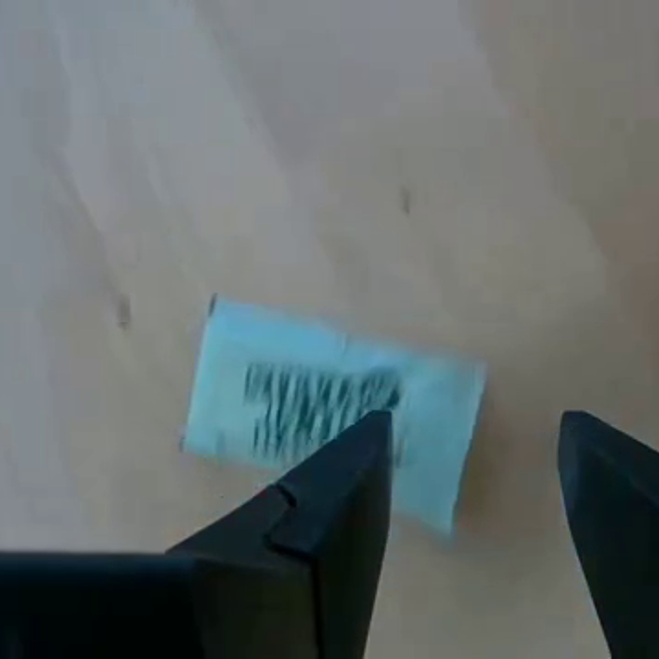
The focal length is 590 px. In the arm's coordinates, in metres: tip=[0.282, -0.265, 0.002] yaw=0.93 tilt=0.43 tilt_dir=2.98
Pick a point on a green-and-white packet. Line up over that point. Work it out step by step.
Green-and-white packet: at (332, 403)
Where the gripper would land: (465, 430)
Error right in the picture ≈ -0.028 m
Error up in the picture ≈ 0.005 m
Picture right, in the arm's axes = (cos(yaw), sin(yaw)) = (cos(0.93), sin(0.93)) = (0.598, 0.802)
Picture up, in the arm's axes = (-sin(yaw), cos(yaw)) = (-0.802, 0.598)
Move = error right × picture right + error up × picture up = -0.028 × (0.598, 0.802) + 0.005 × (-0.802, 0.598) = (-0.021, -0.019) m
New position = tip + move = (0.282, -0.265) + (-0.021, -0.019) = (0.261, -0.284) m
Distance to move = √((-0.021)² + (-0.019)²) = 0.028 m
Lined up before moving (within 0.02 m)? 0.028 ≥ 0.02, so no
